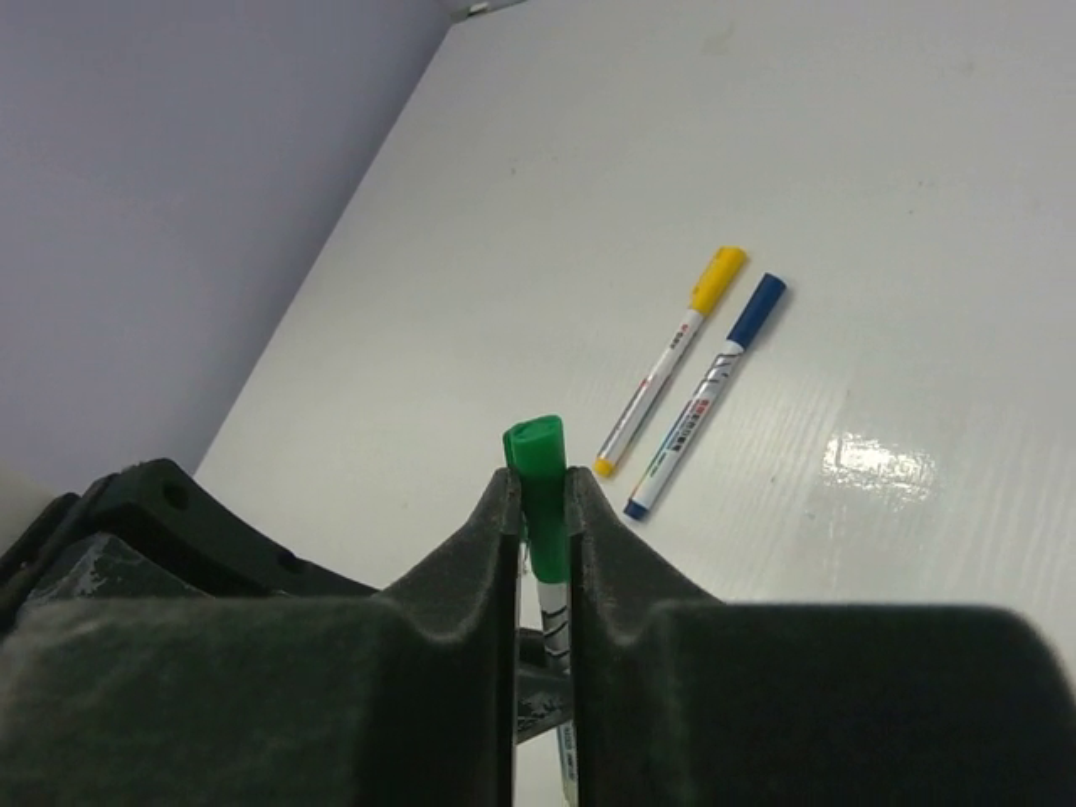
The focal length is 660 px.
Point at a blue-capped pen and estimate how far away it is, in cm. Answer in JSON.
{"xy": [770, 286], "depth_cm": 32.5}
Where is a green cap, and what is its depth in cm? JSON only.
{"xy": [535, 441], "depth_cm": 13.8}
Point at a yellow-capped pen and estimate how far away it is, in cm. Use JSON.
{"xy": [730, 259], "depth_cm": 34.8}
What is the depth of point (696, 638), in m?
0.037
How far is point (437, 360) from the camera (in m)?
0.471
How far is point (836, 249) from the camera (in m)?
0.324
